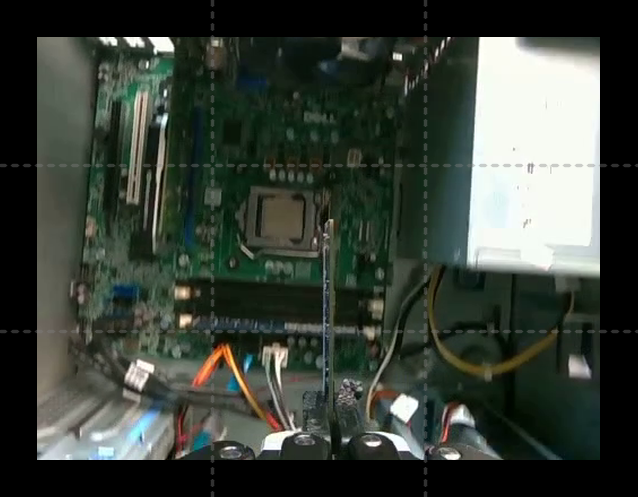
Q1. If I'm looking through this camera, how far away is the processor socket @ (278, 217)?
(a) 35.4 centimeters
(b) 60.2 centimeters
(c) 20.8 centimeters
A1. (a) 35.4 centimeters

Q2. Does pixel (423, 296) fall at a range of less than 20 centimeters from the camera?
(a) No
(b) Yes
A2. (a) No

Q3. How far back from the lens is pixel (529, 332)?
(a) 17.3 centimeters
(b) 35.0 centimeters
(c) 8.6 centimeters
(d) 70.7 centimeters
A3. (b) 35.0 centimeters

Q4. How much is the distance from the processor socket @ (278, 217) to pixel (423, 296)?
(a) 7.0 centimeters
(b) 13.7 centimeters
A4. (b) 13.7 centimeters

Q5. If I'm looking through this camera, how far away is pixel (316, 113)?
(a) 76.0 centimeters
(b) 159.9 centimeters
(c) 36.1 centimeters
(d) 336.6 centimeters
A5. (c) 36.1 centimeters

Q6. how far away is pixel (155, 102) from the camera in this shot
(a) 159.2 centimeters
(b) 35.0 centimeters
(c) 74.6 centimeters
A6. (b) 35.0 centimeters

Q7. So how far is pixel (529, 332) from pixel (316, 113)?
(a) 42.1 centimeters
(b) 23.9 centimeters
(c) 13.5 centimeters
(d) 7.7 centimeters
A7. (b) 23.9 centimeters

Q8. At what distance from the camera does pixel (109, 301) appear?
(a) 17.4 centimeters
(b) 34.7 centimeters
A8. (b) 34.7 centimeters

